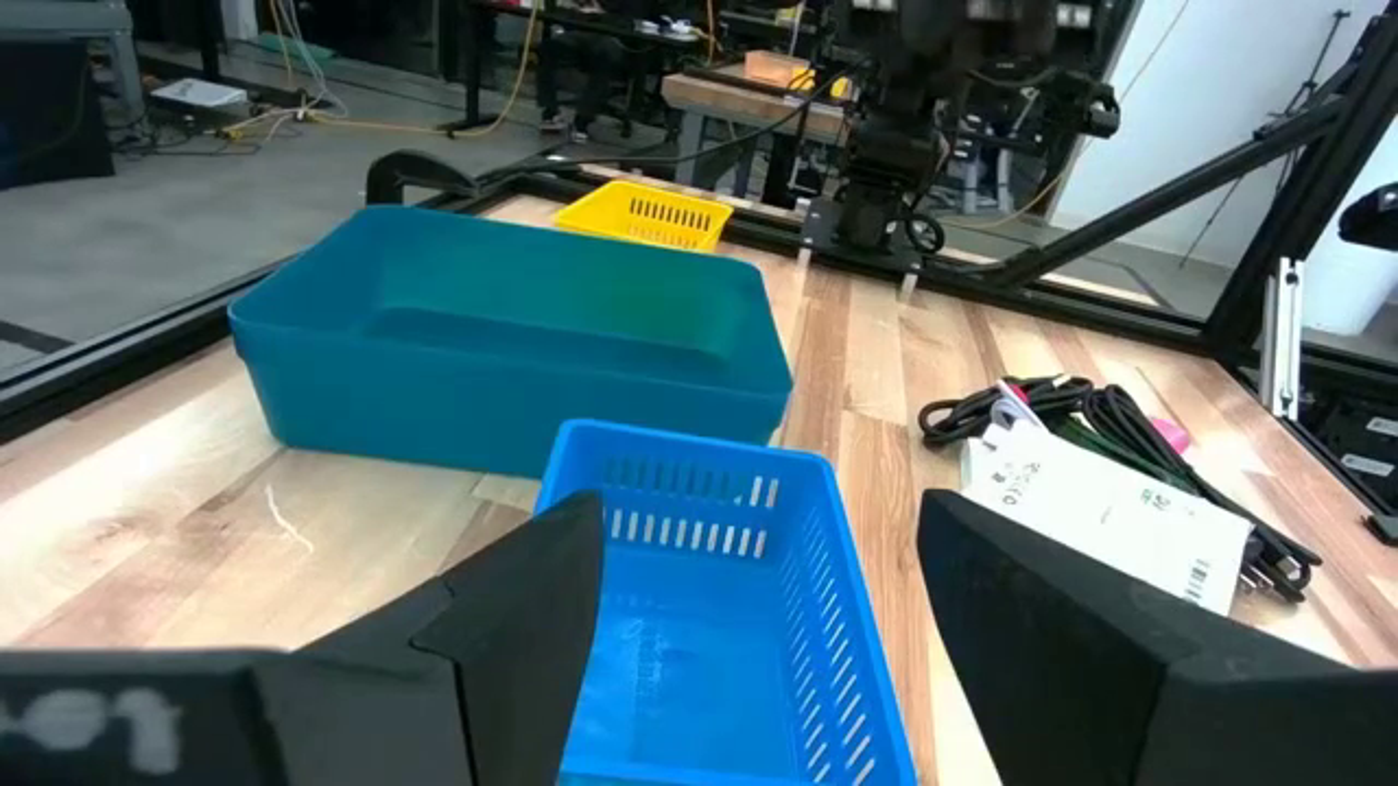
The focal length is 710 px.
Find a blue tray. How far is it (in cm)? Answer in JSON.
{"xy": [448, 330], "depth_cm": 46.2}
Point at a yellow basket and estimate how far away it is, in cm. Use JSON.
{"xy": [628, 210], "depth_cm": 66.2}
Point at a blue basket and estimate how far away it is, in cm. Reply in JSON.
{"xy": [735, 684], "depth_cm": 26.0}
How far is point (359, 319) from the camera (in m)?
0.43
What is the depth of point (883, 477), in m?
0.41
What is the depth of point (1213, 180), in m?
0.62
